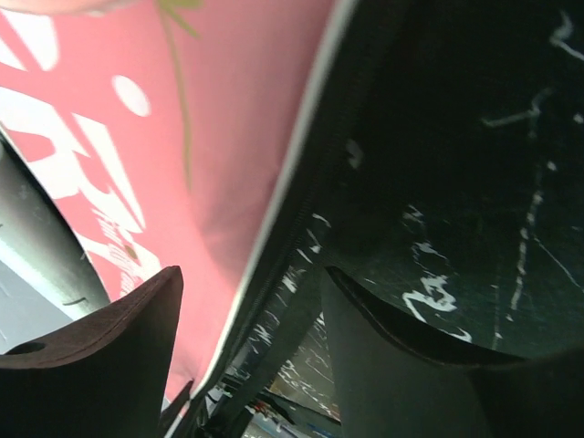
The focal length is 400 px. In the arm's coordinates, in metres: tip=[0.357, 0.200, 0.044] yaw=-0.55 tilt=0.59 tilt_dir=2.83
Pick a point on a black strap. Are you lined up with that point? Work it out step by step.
Black strap: at (304, 309)
Where the gripper would land: (270, 249)
Gap right in the picture ≈ 0.016 m
Gap up in the picture ≈ -0.083 m
Picture right, in the arm's axes = (cos(yaw), sin(yaw)) = (cos(-0.55), sin(-0.55)) = (0.853, -0.523)
Picture up, in the arm's axes = (-sin(yaw), cos(yaw)) = (0.523, 0.853)
Move = gap right × picture right + gap up × picture up = 0.016 × (0.853, -0.523) + (-0.083) × (0.523, 0.853) = (-0.030, -0.079) m
New position = tip + move = (0.357, 0.200) + (-0.030, -0.079) = (0.327, 0.121) m
Distance to move = √((-0.030)² + (-0.079)²) = 0.085 m
Lined up (within 0.02 m)? 0.085 ≥ 0.02, so no
